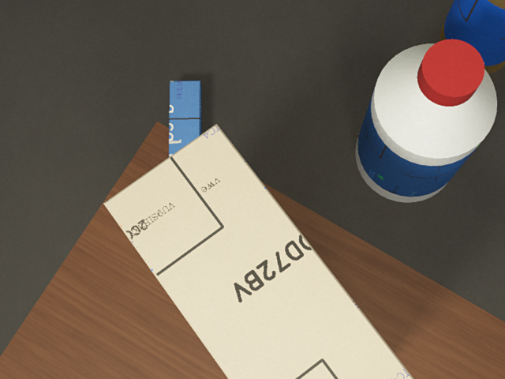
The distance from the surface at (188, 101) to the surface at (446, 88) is 19 cm.
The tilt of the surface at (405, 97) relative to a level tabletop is 55 deg.
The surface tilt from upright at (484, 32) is 0 deg.
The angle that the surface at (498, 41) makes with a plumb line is 0 deg.
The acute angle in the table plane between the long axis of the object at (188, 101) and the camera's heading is 4 deg.
